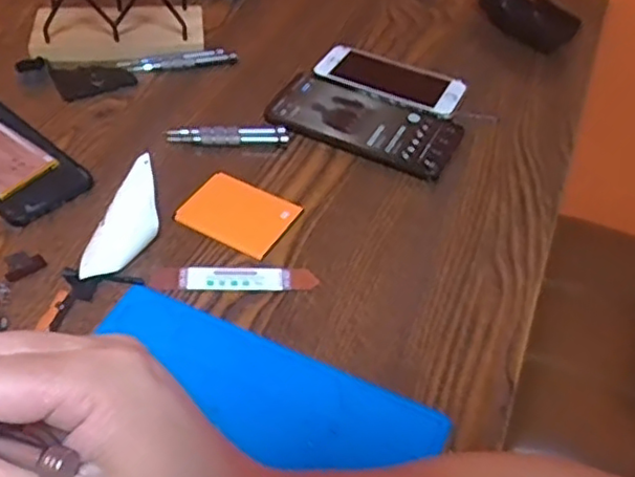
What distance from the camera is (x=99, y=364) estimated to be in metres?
0.209

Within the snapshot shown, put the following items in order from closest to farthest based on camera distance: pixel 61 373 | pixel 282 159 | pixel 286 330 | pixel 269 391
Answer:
pixel 61 373, pixel 269 391, pixel 286 330, pixel 282 159

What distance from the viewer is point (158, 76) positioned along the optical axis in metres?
0.651

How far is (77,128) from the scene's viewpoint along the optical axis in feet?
1.939

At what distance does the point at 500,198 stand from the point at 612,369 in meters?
0.380

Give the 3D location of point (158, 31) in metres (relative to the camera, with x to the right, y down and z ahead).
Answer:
(-0.159, -0.205, 0.682)

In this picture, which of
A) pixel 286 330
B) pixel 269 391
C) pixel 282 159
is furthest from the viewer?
pixel 282 159

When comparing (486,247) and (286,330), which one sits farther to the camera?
(486,247)

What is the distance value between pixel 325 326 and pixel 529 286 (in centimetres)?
15.5

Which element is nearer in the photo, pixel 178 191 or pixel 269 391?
pixel 269 391

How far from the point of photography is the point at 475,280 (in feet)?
1.649

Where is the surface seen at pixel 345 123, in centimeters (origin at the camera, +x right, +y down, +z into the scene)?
(2.3, -10.0, 60.7)

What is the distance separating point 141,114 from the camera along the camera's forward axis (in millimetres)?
598

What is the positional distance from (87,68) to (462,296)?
1.381ft

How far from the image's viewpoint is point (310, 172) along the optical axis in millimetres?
572

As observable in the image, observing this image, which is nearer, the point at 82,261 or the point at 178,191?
the point at 82,261

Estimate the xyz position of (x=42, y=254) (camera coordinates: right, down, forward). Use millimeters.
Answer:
(-202, 11, 482)

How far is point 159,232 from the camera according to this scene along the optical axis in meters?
0.507

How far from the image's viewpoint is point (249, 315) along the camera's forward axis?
1.520 feet

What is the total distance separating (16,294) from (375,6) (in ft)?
1.759

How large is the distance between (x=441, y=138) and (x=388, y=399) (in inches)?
10.70

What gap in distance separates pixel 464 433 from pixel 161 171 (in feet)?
1.019

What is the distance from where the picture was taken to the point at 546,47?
79.3cm
